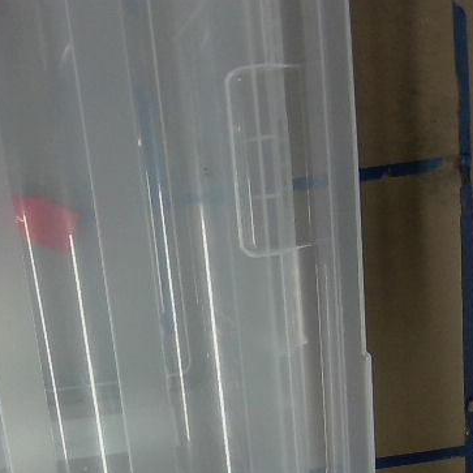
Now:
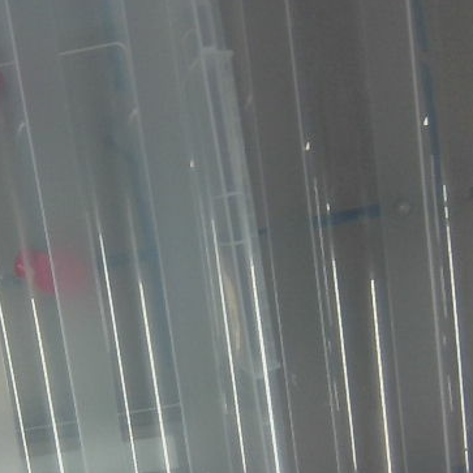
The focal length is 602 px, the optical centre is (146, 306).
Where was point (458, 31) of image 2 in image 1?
out of view
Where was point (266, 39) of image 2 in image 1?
out of view
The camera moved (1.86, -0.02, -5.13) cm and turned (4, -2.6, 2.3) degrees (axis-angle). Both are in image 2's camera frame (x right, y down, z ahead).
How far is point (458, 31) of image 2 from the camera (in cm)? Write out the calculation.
Same point in image 1: out of view, so can't triangulate
Estimated depth ≈ 32.6 cm
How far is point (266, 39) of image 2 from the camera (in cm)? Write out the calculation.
Same point in image 1: out of view, so can't triangulate
Estimated depth ≈ 32.8 cm
